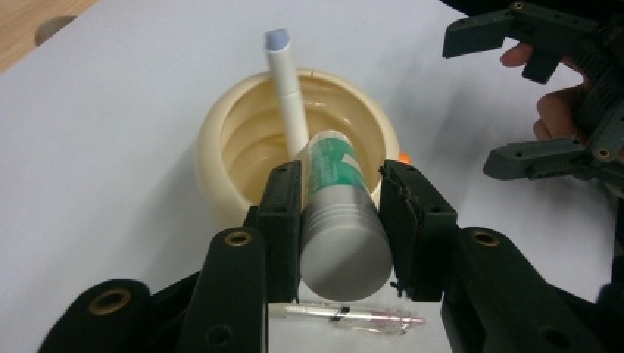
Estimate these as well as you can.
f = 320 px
sensor-to-green-and-white glue stick at <334, 214> distance: 8.6 centimetres
deeper of the surface at <462, 149> and the white pen at <289, 94>: the surface at <462, 149>
distance from the white pen at <289, 94> to the surface at <292, 308>: 13.9 centimetres
